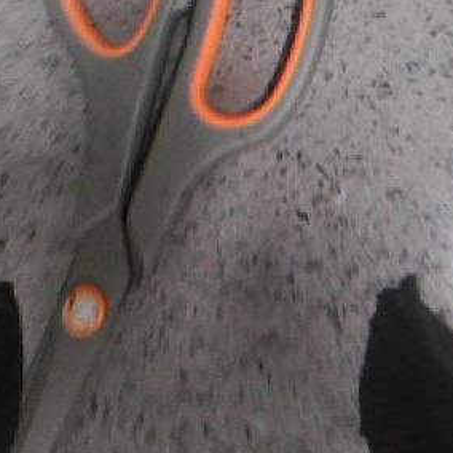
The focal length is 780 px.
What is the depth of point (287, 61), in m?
0.196
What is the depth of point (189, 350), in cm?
20.0
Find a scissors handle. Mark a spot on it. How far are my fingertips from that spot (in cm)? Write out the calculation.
Where the fingertips would meet: pixel (194, 341), depth: about 11.6 cm
Scissors handle: pixel (193, 134), depth: about 19.4 cm
Ahead = object depth - fingertip depth = 19.4 - 11.6 = 7.8 cm
Right of the fingertips: about 0.0 cm
Down from the fingertips: about -2.9 cm
Distance = sqrt(ahead^2 + right^2 + down^2) = sqrt(7.8^2 + 0.0^2 + (-2.9)^2) = 8.3 cm
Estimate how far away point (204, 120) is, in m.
0.194
